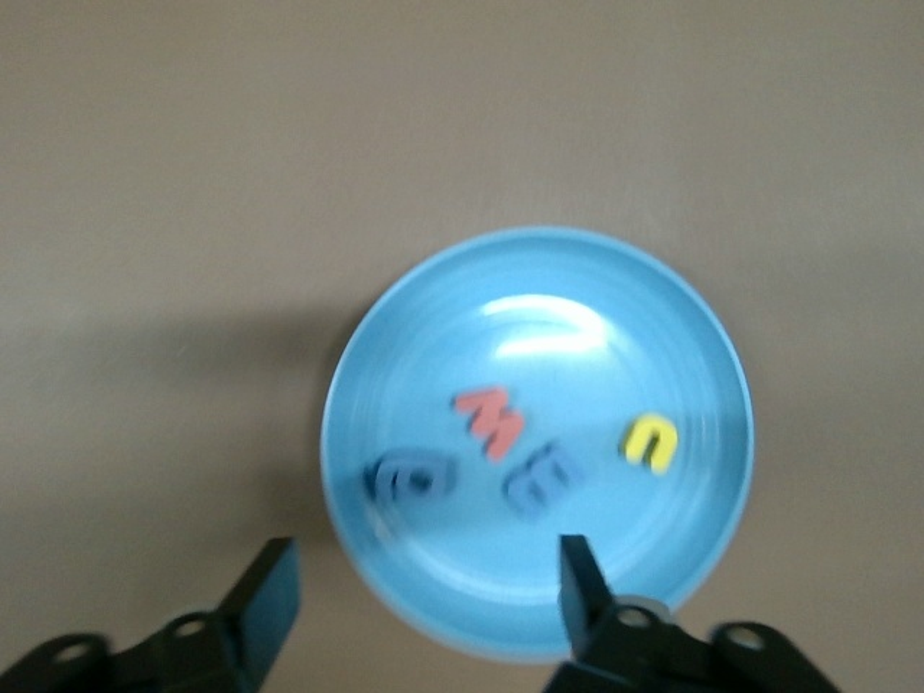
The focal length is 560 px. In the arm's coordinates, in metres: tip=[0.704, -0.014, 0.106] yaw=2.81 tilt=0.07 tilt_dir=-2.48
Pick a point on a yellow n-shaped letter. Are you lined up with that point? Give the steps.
Yellow n-shaped letter: pixel (650, 441)
Spot straight below the gripper: (432, 464)
Gap right in the picture ≈ 0.106 m
Gap up in the picture ≈ 0.007 m
Picture right, in the arm's axes = (cos(yaw), sin(yaw)) = (cos(2.81), sin(2.81)) = (-0.946, 0.326)
Picture up, in the arm's axes = (-sin(yaw), cos(yaw)) = (-0.326, -0.946)
Move = gap right × picture right + gap up × picture up = 0.106 × (-0.946, 0.326) + 0.007 × (-0.326, -0.946) = (-0.103, 0.028) m
Target = tip + move = (0.704, -0.014) + (-0.103, 0.028) = (0.601, 0.014) m
Length of the move = √((-0.103)² + 0.028²) = 0.107 m
Lined up (within 0.02 m)? 0.107 ≥ 0.02, so no
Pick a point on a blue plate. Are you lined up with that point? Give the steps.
Blue plate: pixel (540, 389)
Spot straight below the gripper: (432, 464)
Gap right in the picture ≈ 0.053 m
Gap up in the picture ≈ 0.034 m
Picture right, in the arm's axes = (cos(yaw), sin(yaw)) = (cos(2.81), sin(2.81)) = (-0.946, 0.326)
Picture up, in the arm's axes = (-sin(yaw), cos(yaw)) = (-0.326, -0.946)
Move = gap right × picture right + gap up × picture up = 0.053 × (-0.946, 0.326) + 0.034 × (-0.326, -0.946) = (-0.061, -0.015) m
Target = tip + move = (0.704, -0.014) + (-0.061, -0.015) = (0.643, -0.029) m
Length of the move = √((-0.061)² + (-0.015)²) = 0.063 m
Lined up (within 0.02 m)? 0.063 ≥ 0.02, so no
